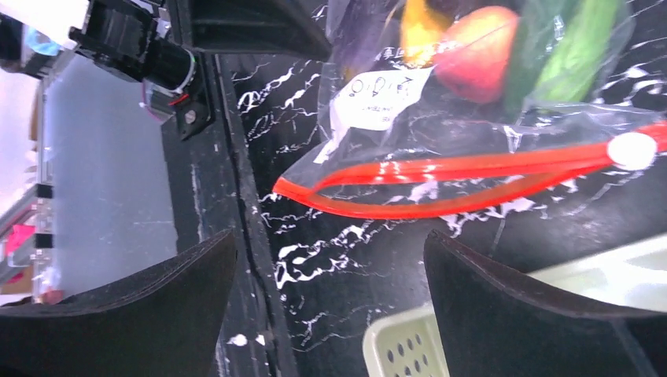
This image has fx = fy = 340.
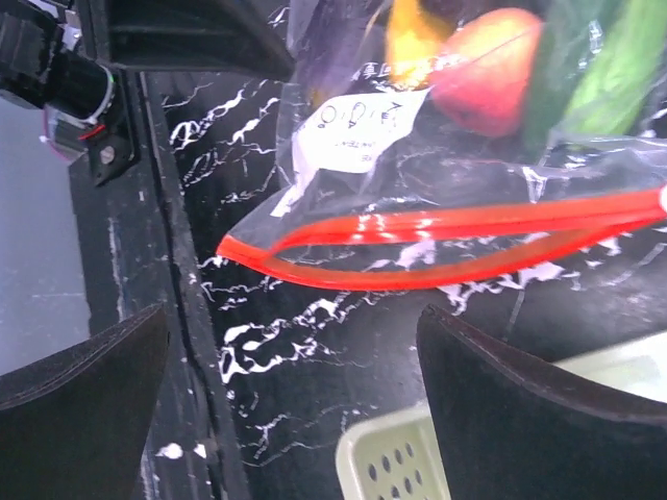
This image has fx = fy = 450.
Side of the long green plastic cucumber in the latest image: right.
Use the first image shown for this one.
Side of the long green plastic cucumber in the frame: right.
